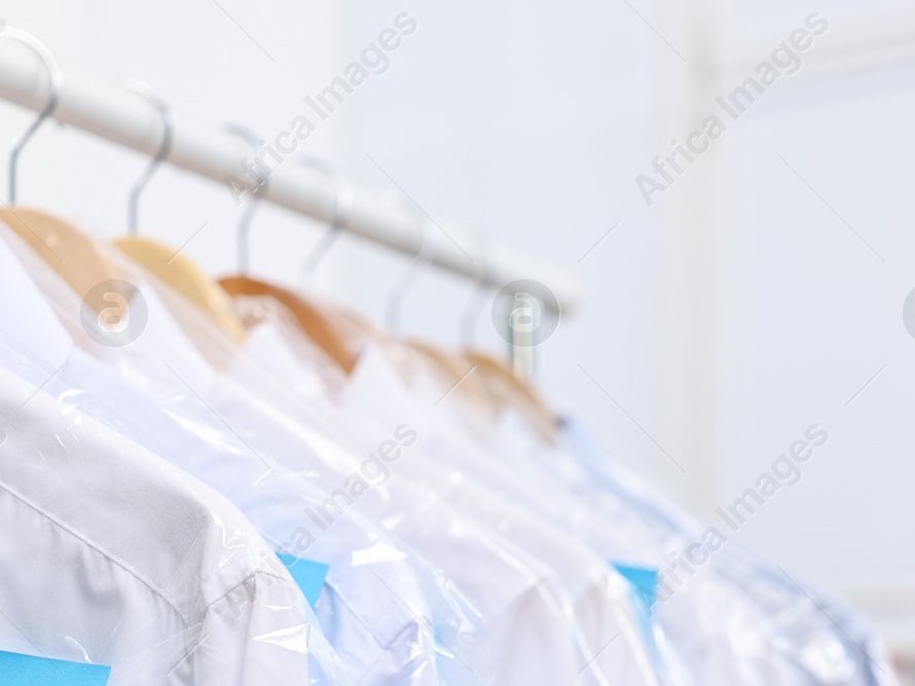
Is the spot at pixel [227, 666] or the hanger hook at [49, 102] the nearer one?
spot at pixel [227, 666]

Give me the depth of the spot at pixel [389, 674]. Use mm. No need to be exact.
714

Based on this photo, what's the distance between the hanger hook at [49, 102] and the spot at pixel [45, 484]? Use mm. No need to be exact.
238

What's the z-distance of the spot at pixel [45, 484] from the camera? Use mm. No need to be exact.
678

